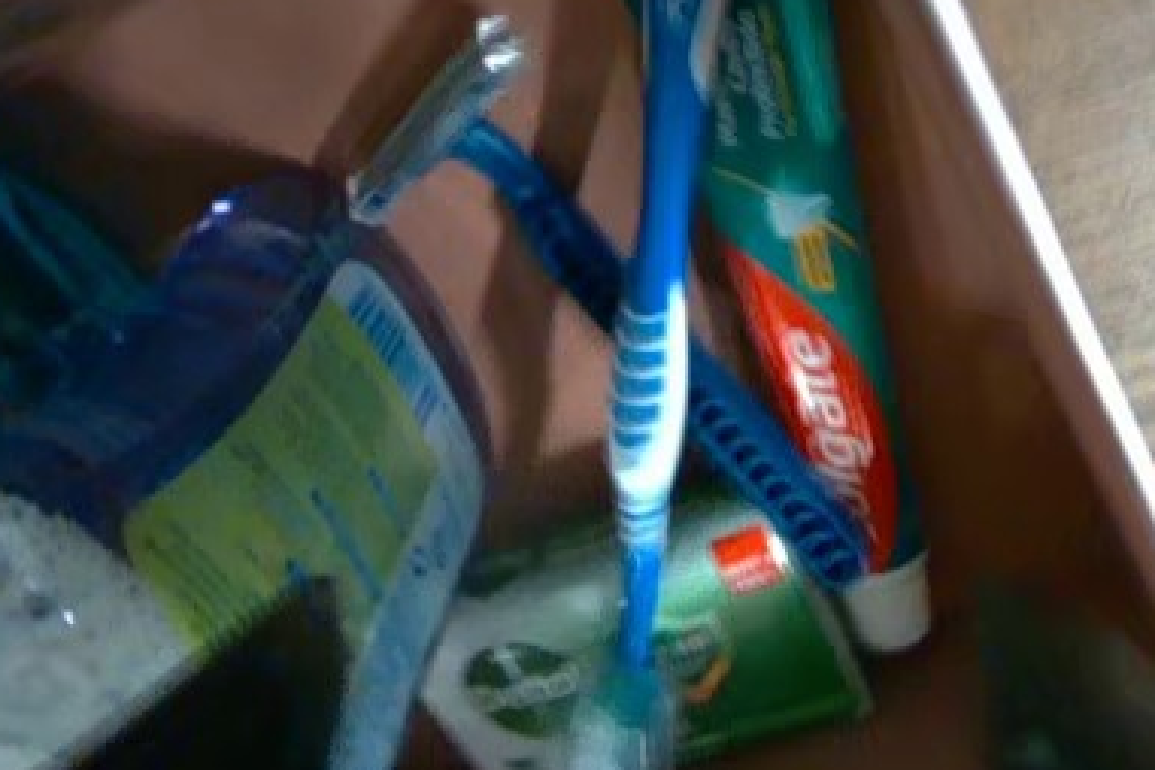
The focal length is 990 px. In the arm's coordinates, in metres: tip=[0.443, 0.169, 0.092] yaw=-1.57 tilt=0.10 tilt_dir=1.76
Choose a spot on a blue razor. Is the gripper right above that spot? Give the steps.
Blue razor: at (550, 247)
Going straight down, the gripper lands at: (668, 338)
Error right in the picture ≈ -0.024 m
Error up in the picture ≈ -0.002 m
Picture right, in the arm's axes = (cos(yaw), sin(yaw)) = (cos(-1.57), sin(-1.57)) = (0.001, -1.000)
Picture up, in the arm's axes = (-sin(yaw), cos(yaw)) = (1.000, 0.001)
Move = error right · picture right + error up · picture up = -0.024 · (0.001, -1.000) + (-0.002) · (1.000, 0.001) = (-0.002, 0.024) m
Target = tip + move = (0.443, 0.169) + (-0.002, 0.024) = (0.441, 0.193) m
Distance to move = √((-0.002)² + 0.024²) = 0.024 m
Lined up (within 0.02 m)? 0.024 ≥ 0.02, so no
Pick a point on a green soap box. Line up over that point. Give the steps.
Green soap box: at (671, 656)
Going straight down, the gripper lands at: (668, 338)
Error right in the picture ≈ 0.001 m
Error up in the picture ≈ -0.082 m
Picture right, in the arm's axes = (cos(yaw), sin(yaw)) = (cos(-1.57), sin(-1.57)) = (0.001, -1.000)
Picture up, in the arm's axes = (-sin(yaw), cos(yaw)) = (1.000, 0.001)
Move = error right · picture right + error up · picture up = 0.001 · (0.001, -1.000) + (-0.082) · (1.000, 0.001) = (-0.082, -0.001) m
Target = tip + move = (0.443, 0.169) + (-0.082, -0.001) = (0.361, 0.168) m
Distance to move = √((-0.082)² + (-0.001)²) = 0.082 m
Lined up before moving (within 0.02 m)? 0.082 ≥ 0.02, so no
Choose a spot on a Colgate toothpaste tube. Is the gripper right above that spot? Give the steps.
Colgate toothpaste tube: at (798, 316)
Going straight down, the gripper lands at: (668, 338)
Error right in the picture ≈ 0.021 m
Error up in the picture ≈ -0.009 m, ignoring height (the point only appears above the landing spot because of the viewpoint)
Picture right, in the arm's axes = (cos(yaw), sin(yaw)) = (cos(-1.57), sin(-1.57)) = (0.001, -1.000)
Picture up, in the arm's axes = (-sin(yaw), cos(yaw)) = (1.000, 0.001)
Move = error right · picture right + error up · picture up = 0.021 · (0.001, -1.000) + (-0.009) · (1.000, 0.001) = (-0.009, -0.021) m
Target = tip + move = (0.443, 0.169) + (-0.009, -0.021) = (0.434, 0.148) m
Distance to move = √((-0.009)² + (-0.021)²) = 0.023 m
Lined up (within 0.02 m)? 0.023 ≥ 0.02, so no
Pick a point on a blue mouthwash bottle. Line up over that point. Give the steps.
Blue mouthwash bottle: at (292, 422)
Going straight down, the gripper lands at: (668, 338)
Error right in the picture ≈ -0.051 m
Error up in the picture ≈ -0.007 m
Picture right, in the arm's axes = (cos(yaw), sin(yaw)) = (cos(-1.57), sin(-1.57)) = (0.001, -1.000)
Picture up, in the arm's axes = (-sin(yaw), cos(yaw)) = (1.000, 0.001)
Move = error right · picture right + error up · picture up = -0.051 · (0.001, -1.000) + (-0.007) · (1.000, 0.001) = (-0.007, 0.051) m
Target = tip + move = (0.443, 0.169) + (-0.007, 0.051) = (0.436, 0.220) m
Distance to move = √((-0.007)² + 0.051²) = 0.051 m
Lined up before moving (within 0.02 m)? 0.051 ≥ 0.02, so no
